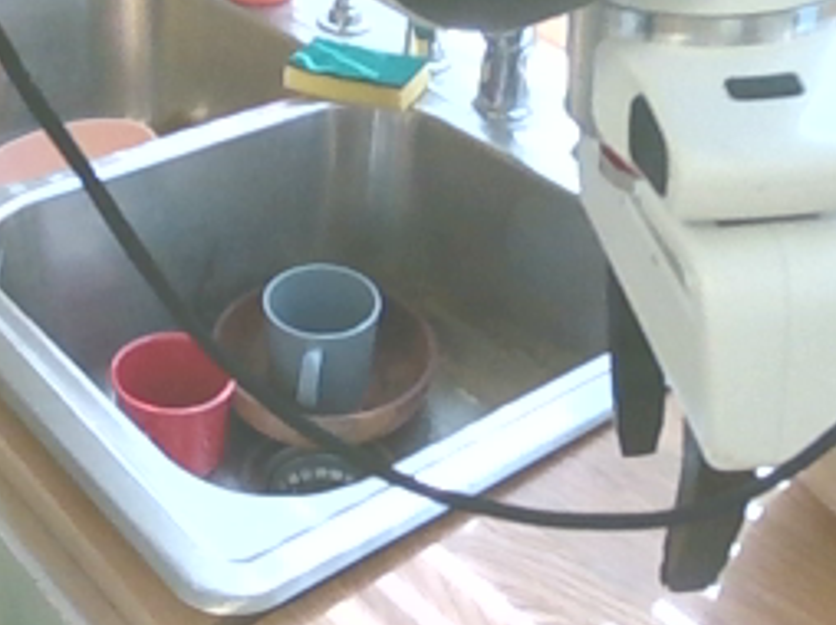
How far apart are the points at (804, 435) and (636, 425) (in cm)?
16.9
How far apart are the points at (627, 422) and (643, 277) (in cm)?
11.2
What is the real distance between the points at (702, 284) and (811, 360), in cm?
3.8
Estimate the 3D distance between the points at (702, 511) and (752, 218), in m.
0.129
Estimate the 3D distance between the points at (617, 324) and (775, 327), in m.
0.167
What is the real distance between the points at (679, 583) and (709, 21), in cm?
21.0
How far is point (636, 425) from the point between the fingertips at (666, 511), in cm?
4.2
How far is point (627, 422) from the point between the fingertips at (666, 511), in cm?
4.3
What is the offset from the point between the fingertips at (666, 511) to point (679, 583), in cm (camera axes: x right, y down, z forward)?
-0.8, 2.0, -4.3
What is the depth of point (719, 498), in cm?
44.6
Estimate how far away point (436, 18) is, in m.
0.339
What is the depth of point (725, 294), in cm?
36.1
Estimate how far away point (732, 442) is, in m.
0.379
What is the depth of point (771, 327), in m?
0.363
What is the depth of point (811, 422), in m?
0.376
